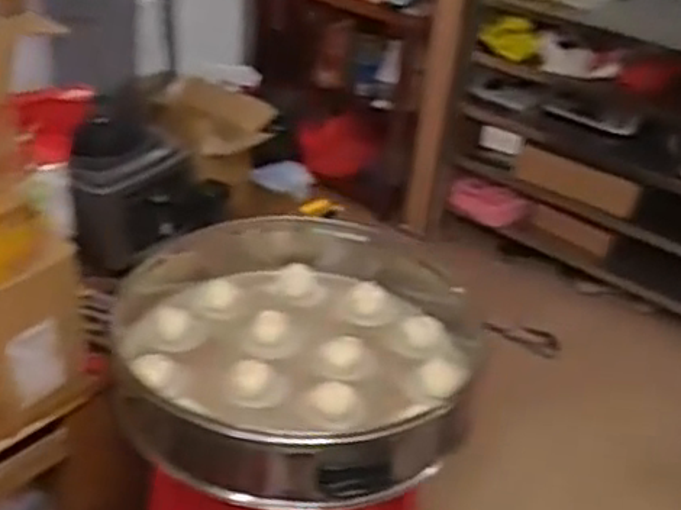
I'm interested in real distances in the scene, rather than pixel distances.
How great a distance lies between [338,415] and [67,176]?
63.6 centimetres

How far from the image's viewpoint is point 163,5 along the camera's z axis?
1.455 meters

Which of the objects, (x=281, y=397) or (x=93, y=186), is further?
(x=93, y=186)

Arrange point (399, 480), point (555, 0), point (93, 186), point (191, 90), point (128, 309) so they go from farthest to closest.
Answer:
point (555, 0) → point (191, 90) → point (93, 186) → point (128, 309) → point (399, 480)

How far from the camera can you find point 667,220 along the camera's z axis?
2560mm

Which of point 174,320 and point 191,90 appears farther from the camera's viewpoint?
point 191,90

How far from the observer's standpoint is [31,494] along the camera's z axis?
4.572ft

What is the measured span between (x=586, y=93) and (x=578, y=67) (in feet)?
0.261

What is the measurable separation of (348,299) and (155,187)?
0.424 m

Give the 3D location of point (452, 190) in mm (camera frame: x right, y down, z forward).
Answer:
(341, -194, 2806)

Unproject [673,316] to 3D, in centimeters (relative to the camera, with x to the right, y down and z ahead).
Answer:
(95.2, 18.2, 264.8)

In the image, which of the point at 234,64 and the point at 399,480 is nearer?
the point at 399,480

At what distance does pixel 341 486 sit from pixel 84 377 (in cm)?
48.7

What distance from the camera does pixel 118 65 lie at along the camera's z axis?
5.510ft

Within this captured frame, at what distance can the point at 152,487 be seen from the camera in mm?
1368

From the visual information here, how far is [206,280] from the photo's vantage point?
139.9 cm

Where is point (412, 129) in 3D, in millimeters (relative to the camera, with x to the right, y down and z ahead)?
(212, -374, 2756)

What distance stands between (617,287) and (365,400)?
171.4 cm

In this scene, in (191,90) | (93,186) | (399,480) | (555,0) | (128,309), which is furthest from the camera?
(555,0)

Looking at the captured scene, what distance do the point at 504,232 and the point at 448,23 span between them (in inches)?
25.59

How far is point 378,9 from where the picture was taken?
2.684m

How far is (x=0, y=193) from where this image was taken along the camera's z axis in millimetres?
1093

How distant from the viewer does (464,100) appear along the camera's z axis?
8.634 ft
